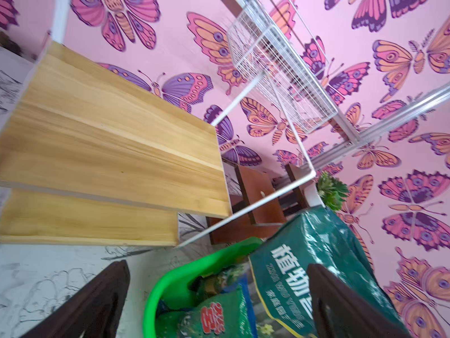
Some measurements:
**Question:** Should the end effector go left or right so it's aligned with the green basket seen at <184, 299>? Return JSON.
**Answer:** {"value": "left"}

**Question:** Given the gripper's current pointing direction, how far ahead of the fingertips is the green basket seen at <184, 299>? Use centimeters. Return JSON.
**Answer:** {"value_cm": 17.6}

